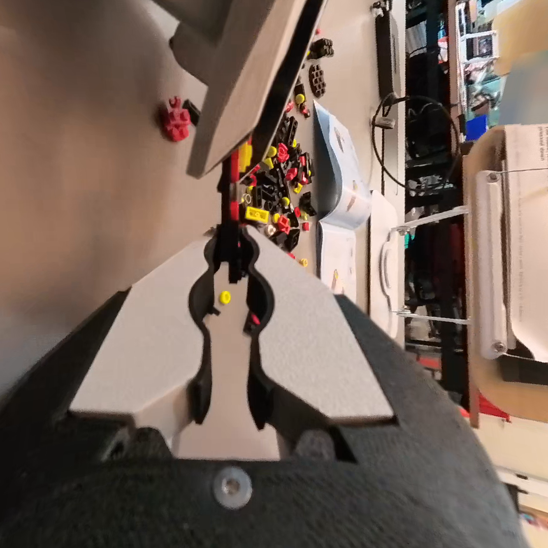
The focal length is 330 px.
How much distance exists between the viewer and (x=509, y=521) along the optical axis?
5.7 centimetres

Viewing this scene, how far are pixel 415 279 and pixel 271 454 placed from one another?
238.8 centimetres

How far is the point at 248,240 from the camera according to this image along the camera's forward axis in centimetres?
12.1

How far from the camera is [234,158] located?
0.12 meters

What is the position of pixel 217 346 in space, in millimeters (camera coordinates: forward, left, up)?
(210, 38, -45)

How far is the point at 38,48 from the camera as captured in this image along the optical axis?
0.12 meters

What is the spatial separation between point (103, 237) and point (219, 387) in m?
0.12

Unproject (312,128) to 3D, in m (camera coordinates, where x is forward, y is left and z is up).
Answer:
(0.333, -0.036, 0.147)

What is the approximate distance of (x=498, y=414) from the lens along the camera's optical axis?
1798 mm

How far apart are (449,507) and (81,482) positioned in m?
0.06

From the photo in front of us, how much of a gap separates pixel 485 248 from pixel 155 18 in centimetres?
40.4

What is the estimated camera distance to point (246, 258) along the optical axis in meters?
0.13

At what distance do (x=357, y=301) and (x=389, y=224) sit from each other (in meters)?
0.19

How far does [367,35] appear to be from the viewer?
0.50 m

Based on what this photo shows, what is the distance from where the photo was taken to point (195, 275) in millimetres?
99

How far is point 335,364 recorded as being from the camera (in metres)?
0.08

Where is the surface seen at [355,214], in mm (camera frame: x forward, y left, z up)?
(377, -86, 67)

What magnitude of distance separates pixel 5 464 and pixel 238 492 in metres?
0.04
